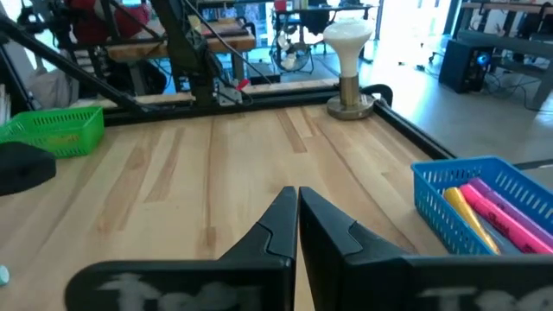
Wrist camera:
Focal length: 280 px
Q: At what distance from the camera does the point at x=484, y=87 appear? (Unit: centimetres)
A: ~295.5 cm
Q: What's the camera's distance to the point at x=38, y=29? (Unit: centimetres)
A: ~131.6 cm
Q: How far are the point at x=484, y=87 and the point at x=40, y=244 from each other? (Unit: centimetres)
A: ~371.2 cm
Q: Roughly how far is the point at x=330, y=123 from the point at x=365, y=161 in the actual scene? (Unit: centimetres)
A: ~14.9 cm
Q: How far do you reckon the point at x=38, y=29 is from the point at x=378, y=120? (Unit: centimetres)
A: ~160.6 cm
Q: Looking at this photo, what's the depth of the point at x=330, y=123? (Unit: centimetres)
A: ~57.0 cm
